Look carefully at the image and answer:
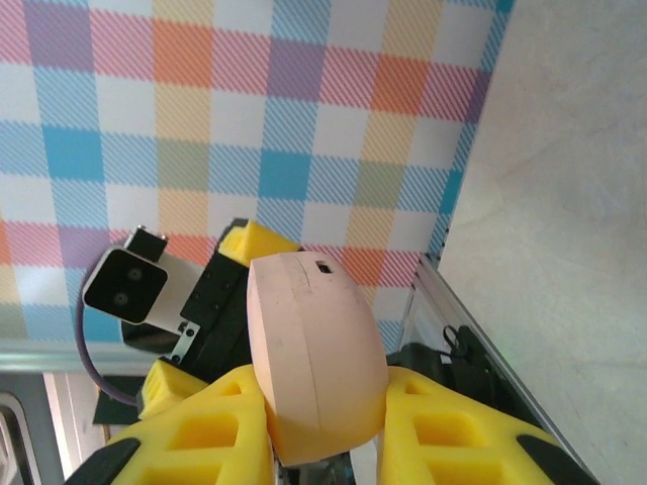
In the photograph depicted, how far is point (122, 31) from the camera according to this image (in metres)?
0.581

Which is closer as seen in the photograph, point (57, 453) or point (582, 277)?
point (582, 277)

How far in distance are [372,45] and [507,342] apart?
1.596ft

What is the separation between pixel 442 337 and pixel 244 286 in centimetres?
51.3

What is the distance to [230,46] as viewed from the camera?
23.87 inches

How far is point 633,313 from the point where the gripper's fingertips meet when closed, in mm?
382

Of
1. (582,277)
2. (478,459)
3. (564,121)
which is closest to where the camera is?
(478,459)

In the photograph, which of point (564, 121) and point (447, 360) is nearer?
point (564, 121)

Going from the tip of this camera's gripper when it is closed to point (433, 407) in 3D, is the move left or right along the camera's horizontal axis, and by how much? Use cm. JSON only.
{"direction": "right", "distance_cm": 1.9}

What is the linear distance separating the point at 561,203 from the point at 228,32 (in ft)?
1.695

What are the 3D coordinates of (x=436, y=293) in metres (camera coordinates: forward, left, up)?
(0.728, -0.216, -0.091)

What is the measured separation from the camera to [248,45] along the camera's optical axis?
1.996ft

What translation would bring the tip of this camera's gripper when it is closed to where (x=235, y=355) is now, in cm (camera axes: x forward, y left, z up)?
(17.7, 5.9, -4.1)

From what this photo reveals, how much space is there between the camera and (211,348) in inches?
10.62

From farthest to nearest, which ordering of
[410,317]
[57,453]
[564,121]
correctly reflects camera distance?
[57,453], [410,317], [564,121]

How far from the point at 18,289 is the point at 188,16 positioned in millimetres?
586

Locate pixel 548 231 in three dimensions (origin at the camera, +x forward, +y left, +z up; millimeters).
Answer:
(462, -269, 14)

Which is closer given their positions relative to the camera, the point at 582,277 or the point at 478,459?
the point at 478,459

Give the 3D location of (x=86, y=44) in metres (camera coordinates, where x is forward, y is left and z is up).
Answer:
(0.583, 0.344, 0.295)

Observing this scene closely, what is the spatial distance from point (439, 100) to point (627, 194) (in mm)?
382

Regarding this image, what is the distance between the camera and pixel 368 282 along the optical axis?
0.825 metres

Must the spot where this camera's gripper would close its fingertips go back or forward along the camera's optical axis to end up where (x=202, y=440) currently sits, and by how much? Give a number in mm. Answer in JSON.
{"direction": "back", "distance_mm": 21}

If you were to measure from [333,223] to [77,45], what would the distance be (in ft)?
1.620

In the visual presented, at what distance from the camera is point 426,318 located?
766 millimetres

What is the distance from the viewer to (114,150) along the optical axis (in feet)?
2.141

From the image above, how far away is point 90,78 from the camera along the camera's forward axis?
1.977 ft

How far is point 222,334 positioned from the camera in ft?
0.890
